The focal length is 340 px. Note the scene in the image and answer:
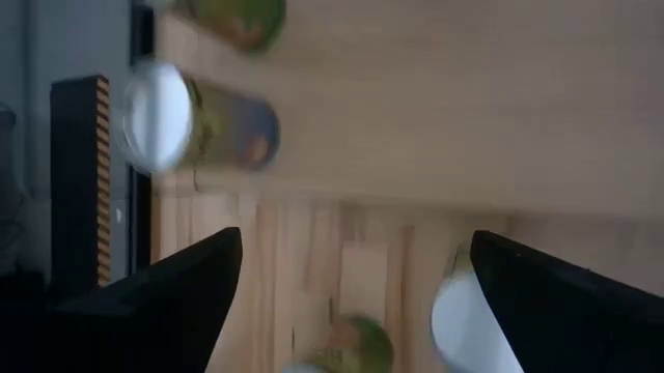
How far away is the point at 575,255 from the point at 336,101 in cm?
21.1

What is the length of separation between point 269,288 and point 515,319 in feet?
0.917

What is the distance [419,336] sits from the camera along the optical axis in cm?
27.9

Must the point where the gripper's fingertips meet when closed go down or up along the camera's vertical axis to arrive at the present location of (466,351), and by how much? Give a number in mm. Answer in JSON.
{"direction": "down", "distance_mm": 67}

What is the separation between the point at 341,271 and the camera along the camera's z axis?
306mm

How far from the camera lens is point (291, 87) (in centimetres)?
28.4

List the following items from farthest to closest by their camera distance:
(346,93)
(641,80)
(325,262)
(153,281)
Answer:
(325,262) > (346,93) > (641,80) > (153,281)

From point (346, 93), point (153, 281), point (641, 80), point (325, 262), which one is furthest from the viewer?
point (325, 262)

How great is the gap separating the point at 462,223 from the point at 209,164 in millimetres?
199

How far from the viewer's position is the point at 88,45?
0.422 meters

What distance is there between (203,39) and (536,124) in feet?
0.970

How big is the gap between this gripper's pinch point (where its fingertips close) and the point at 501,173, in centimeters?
15.4

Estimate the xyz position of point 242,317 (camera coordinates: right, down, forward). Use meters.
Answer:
(-0.095, 0.132, 0.345)

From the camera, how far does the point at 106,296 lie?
0.202ft

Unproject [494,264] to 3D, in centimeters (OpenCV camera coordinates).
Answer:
(4.6, 2.1, 9.5)

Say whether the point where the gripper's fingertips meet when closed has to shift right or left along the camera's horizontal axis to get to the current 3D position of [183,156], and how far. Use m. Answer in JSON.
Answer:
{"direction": "left", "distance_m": 0.104}

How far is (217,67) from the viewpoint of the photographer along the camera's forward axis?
313mm

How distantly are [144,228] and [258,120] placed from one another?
238mm

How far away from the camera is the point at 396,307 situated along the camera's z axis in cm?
28.7

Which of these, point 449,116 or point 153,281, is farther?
point 449,116

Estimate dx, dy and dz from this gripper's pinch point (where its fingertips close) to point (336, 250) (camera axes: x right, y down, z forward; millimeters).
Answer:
(-8, 36, 199)

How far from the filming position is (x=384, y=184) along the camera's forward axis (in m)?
0.253

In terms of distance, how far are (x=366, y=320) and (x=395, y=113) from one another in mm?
179

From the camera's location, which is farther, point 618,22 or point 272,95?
point 272,95

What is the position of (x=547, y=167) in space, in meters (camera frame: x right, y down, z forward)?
(0.136, -0.014, 0.212)

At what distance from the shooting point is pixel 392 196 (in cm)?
25.0

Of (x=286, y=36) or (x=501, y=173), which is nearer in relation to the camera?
(x=501, y=173)
